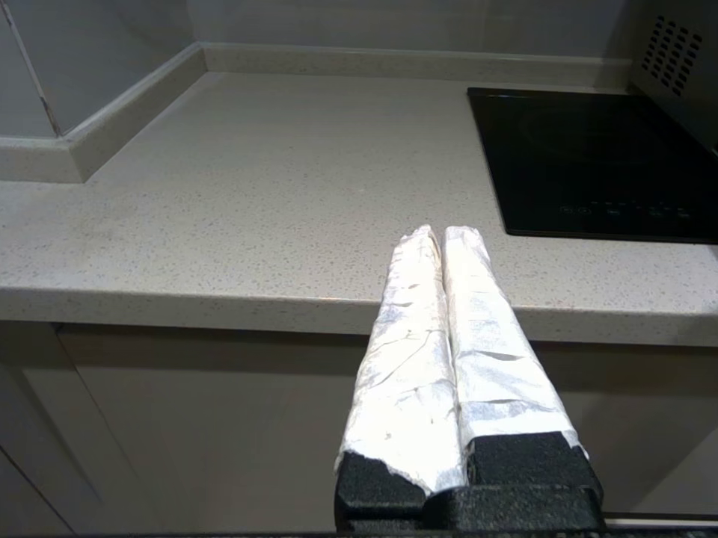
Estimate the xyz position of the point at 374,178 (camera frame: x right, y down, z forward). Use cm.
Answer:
(2.0, -10.8, 57.6)

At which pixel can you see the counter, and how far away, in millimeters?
(248, 195), 556 millimeters

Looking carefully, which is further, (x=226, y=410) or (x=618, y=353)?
(x=226, y=410)

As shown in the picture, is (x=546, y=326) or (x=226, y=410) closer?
(x=546, y=326)

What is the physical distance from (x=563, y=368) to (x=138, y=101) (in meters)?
0.648

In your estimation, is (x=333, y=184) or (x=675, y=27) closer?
(x=333, y=184)

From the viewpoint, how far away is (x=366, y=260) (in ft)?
1.489

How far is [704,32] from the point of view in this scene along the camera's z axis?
1.951 ft

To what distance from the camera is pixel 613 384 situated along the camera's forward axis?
486 mm

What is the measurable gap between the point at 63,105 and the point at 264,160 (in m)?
0.225

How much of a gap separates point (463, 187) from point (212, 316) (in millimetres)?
307

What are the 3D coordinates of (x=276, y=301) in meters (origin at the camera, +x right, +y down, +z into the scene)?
(-0.070, 0.027, 0.424)

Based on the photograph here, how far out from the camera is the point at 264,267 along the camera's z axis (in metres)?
0.454

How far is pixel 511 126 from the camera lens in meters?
0.682

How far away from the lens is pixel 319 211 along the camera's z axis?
1.715ft

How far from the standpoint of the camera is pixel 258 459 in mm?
658

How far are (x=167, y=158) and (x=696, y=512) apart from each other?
86.8cm

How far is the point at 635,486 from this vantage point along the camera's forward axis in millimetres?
611
